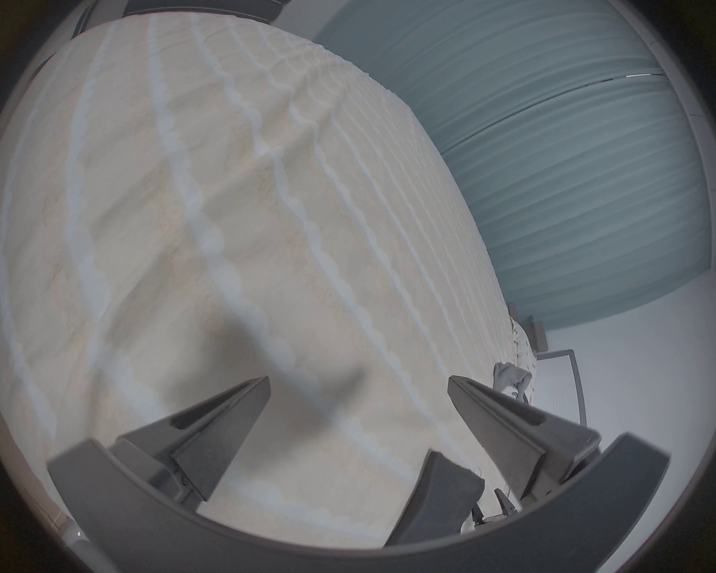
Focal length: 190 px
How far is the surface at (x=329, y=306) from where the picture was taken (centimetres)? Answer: Around 15.4 centimetres.
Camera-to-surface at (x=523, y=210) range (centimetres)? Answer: Around 102.3 centimetres.
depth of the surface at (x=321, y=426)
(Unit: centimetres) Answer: Around 12.0 centimetres.
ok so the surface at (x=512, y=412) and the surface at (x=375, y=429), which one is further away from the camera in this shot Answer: The surface at (x=375, y=429).
